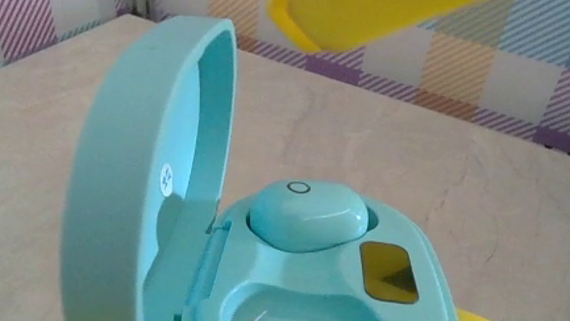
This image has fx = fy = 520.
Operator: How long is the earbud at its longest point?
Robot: 2 cm
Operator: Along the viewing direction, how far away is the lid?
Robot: 5 cm
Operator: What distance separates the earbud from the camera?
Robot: 9 cm
